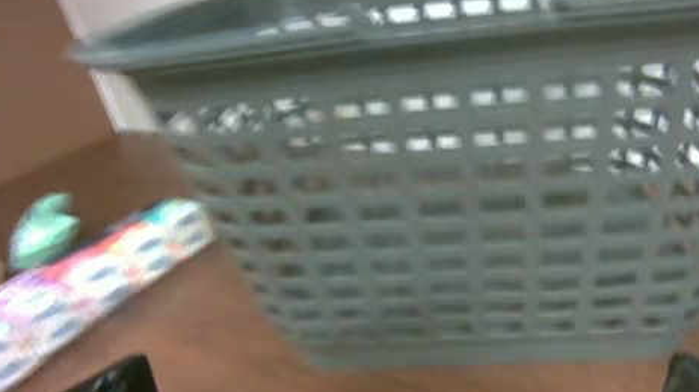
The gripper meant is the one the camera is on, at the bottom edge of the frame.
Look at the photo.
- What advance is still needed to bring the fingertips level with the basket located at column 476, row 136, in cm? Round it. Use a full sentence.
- Measured along the approach axis, the fingertips are short of the basket located at column 476, row 136 by 18 cm.
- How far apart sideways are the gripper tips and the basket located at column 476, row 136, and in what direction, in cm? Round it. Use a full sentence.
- The sideways correction needed to align the end effector with the basket located at column 476, row 136 is 3 cm to the right.
